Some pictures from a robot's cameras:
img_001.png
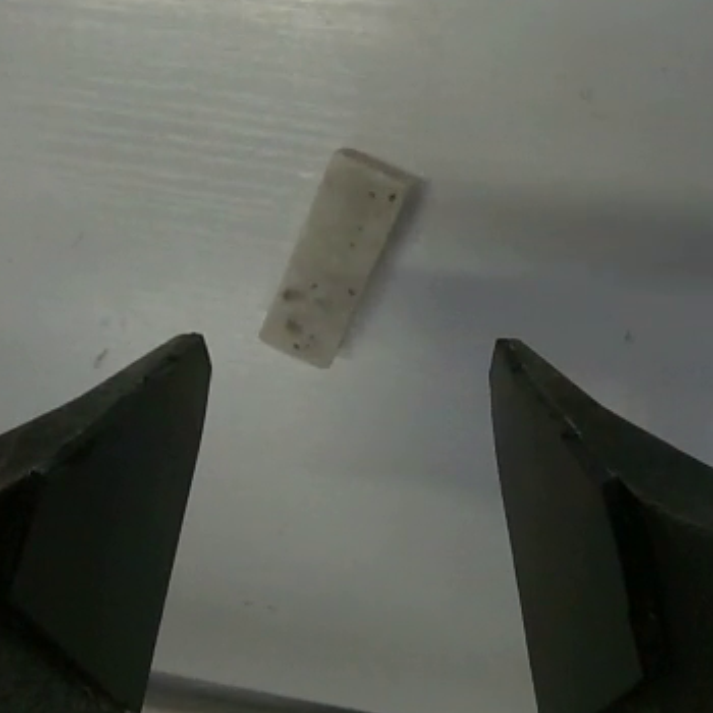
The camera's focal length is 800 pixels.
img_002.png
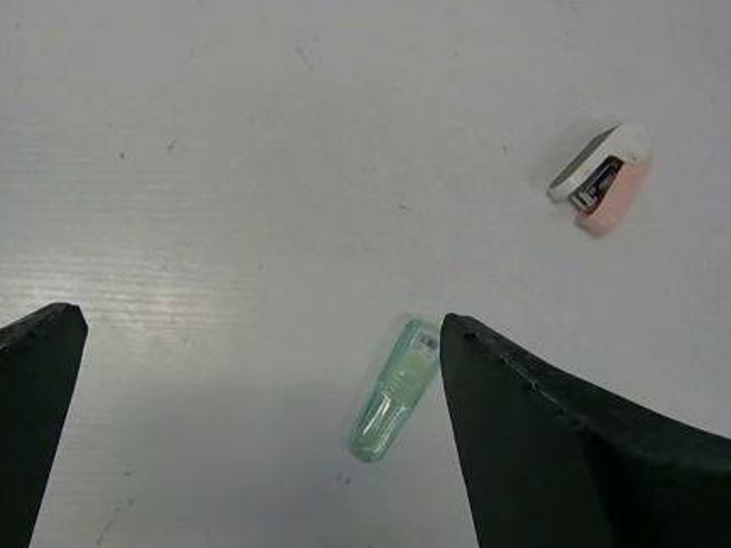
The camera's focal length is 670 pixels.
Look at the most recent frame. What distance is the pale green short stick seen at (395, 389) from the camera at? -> 14.5 inches.
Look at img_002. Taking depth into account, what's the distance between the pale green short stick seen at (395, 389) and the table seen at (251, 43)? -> 8.7 inches.
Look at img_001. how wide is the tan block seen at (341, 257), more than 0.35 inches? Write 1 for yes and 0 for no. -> 1
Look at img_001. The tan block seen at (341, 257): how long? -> 2.2 inches.
